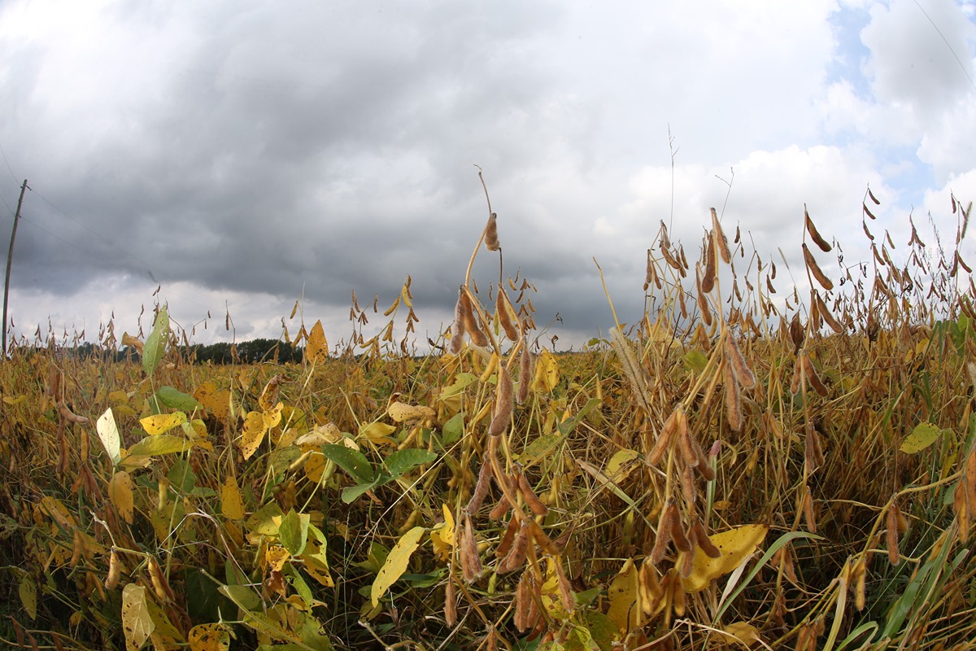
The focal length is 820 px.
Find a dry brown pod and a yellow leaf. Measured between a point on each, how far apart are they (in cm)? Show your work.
Dry brown pod: pixel (732, 399), depth ≈ 53.9 cm
Yellow leaf: pixel (728, 557), depth ≈ 64.0 cm
Offset in the image plane ≈ 13.5 cm
Depth offset = 64.0 − 53.9 = 10.1 cm
Total distance = √(offset in the image plane² + depth offset²) = √(13.5² + 10.1²) = 16.9 cm
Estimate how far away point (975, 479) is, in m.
0.544
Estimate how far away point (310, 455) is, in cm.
89.5
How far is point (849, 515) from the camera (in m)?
0.867
